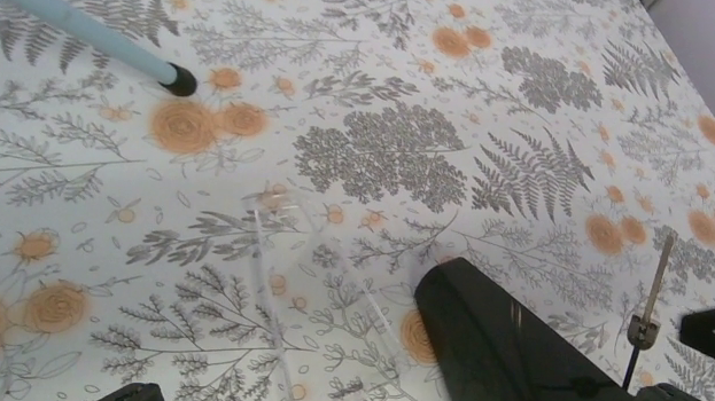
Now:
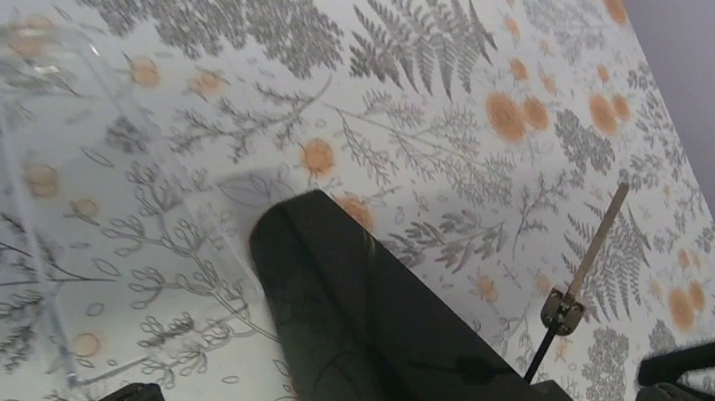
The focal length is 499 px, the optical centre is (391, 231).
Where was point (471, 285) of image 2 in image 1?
hidden
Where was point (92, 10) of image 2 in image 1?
[307, 178]
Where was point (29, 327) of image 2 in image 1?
[267, 377]
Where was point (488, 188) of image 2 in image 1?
[589, 294]
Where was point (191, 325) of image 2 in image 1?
[361, 386]
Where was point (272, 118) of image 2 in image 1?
[416, 242]
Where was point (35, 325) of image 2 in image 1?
[270, 376]
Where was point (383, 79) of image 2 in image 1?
[498, 210]
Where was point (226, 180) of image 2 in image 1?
[385, 286]
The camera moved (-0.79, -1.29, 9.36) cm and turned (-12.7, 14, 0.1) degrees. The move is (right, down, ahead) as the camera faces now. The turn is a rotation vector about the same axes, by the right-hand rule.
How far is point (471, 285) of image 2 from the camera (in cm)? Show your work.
Match in image 1: hidden, so can't triangulate
Depth ≈ 31.3 cm
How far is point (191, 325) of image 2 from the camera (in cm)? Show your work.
Match in image 1: (361, 386)
Lens distortion: small
With the camera's turn undone = (361, 386) rotated by (12.7, -14, -0.1) degrees = (238, 275)
Disparity in y = 275 − 325 = -50 px
Pixels from centre = 275 − 231 = 44 px
Depth = (focal length × move down − pixels from centre × move ahead) ÷ disparity = (499 × (-1.29) − 44 × 9.36) ÷ (-50) = (-643.71 − 411.84) ÷ (-50) = -1055.55 ÷ (-50) = 21.1 cm
